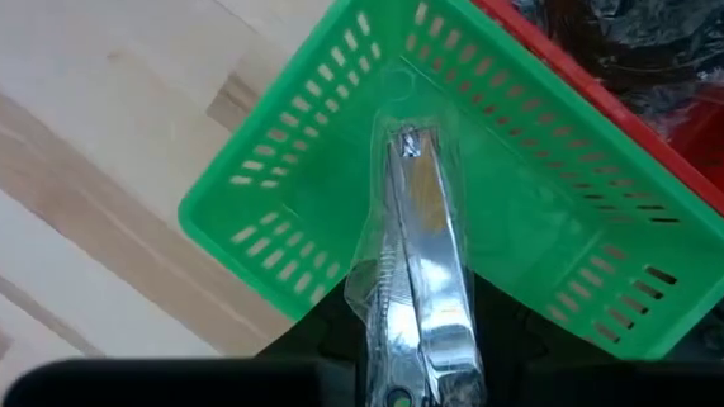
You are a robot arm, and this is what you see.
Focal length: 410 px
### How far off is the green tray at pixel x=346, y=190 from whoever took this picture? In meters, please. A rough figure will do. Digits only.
0.19

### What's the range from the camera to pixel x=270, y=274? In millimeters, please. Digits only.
143

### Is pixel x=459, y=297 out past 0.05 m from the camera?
yes

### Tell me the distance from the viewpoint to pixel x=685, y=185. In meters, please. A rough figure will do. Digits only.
0.12

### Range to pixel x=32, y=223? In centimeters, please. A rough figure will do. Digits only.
20

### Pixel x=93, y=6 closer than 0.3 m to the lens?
yes

